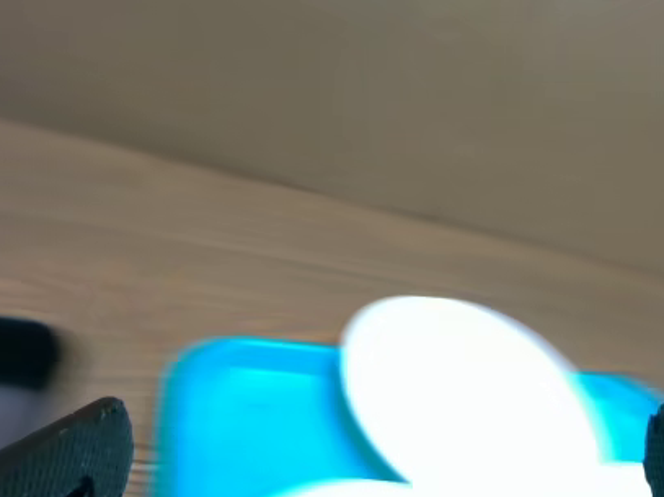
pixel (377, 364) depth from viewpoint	36 cm
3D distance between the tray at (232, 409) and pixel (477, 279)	34 cm
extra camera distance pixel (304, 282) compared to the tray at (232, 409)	14 cm
